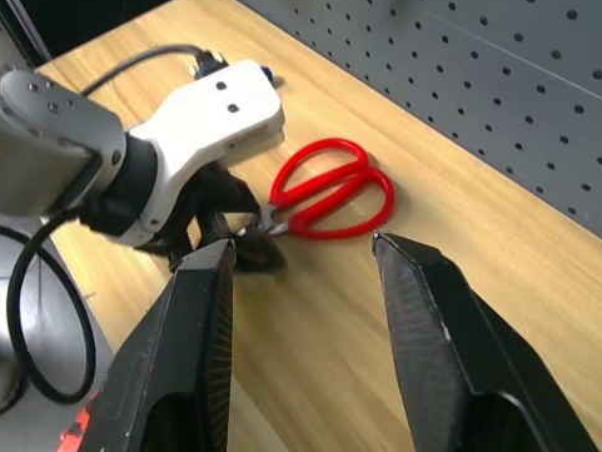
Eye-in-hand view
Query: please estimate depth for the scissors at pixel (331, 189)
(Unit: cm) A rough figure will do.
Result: approximately 39cm
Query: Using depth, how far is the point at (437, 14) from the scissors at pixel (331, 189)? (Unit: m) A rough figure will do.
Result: approximately 0.14m
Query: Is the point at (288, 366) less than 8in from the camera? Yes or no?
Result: no
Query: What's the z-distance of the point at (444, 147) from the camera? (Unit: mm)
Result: approximately 410mm
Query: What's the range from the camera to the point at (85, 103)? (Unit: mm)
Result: approximately 229mm
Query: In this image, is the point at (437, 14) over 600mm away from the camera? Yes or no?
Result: no
